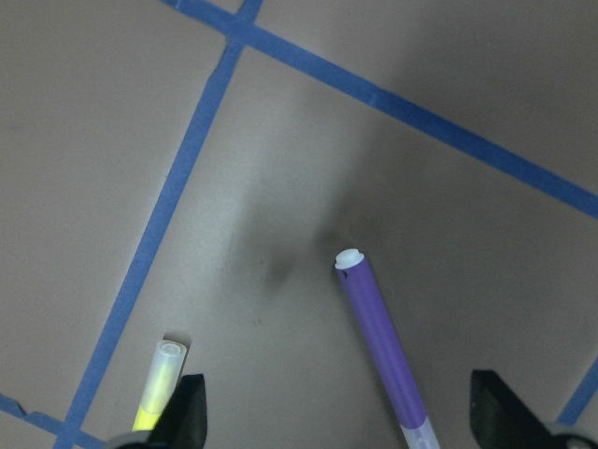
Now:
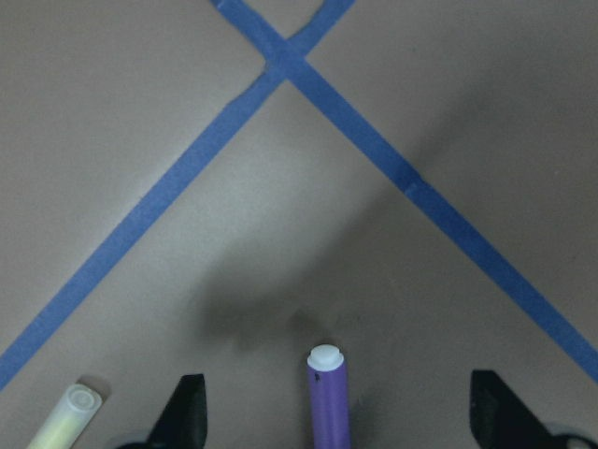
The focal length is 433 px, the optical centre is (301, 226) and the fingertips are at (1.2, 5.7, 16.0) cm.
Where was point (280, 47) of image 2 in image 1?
[233, 21]
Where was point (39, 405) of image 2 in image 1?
[140, 365]
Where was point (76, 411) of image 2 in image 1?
[169, 356]
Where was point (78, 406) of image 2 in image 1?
[169, 353]
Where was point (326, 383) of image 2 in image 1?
[354, 277]
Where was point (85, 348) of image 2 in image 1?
[161, 310]
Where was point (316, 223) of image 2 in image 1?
[307, 152]
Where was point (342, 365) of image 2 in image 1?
[363, 260]
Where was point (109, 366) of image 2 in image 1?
[184, 319]
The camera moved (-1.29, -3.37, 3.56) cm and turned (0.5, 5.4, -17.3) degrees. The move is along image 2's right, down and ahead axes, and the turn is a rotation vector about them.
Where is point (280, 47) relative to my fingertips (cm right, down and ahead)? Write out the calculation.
Match in image 1: (233, 21)
Lens distortion: small
Without the rotation = (233, 21) rotated by (-0.5, -5.4, 17.3) degrees = (256, 6)
Shift in y = 6 - 47 = -41 px
Pixels from centre = 6 - 226 = -220 px
Depth = (focal length * move down - pixels from centre * move ahead) / shift = (433 * (-3.37) - (-220) * 3.56) / (-41) = (-1459.21 - (-783.2)) / (-41) = -676.01 / (-41) = 16.5 cm
Right of the camera = (x - centre x) * depth / focal length = (280 - 301) * 16.5 / 433 = -0.8 cm
Down from the camera = (y - centre y) * depth / focal length = (47 - 226) * 16.5 / 433 = -6.8 cm
From the fingertips = (right, down, depth) - fingertips = (-0.8, -6.8, 16.5) - (1.2, 5.7, 16.0) = (-2.0, -12.5, 0.5) cm
Would the fingertips close on that exact spot? no
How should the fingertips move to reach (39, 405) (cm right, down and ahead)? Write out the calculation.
Match in image 1: (140, 365)
Lens distortion: small
Without the rotation = (140, 365) rotated by (-0.5, -5.4, 17.3) degrees = (55, 312)
Shift in y = 312 - 405 = -93 px
Pixels from centre = 312 - 226 = 86 px
Depth = (focal length * move down - pixels from centre * move ahead) / shift = (433 * (-3.37) - 86 * 3.56) / (-93) = (-1459.21 - 306.16) / (-93) = -1765.37 / (-93) = 19.0 cm
Right of the camera = (x - centre x) * depth / focal length = (39 - 301) * 19.0 / 433 = -11.5 cm
Down from the camera = (y - centre y) * depth / focal length = (405 - 226) * 19.0 / 433 = 7.9 cm
From the fingertips = (right, down, depth) - fingertips = (-11.5, 7.9, 19.0) - (1.2, 5.7, 16.0) = (-12.7, 2.2, 3.0) cm
Would the fingertips close on that exact spot? no
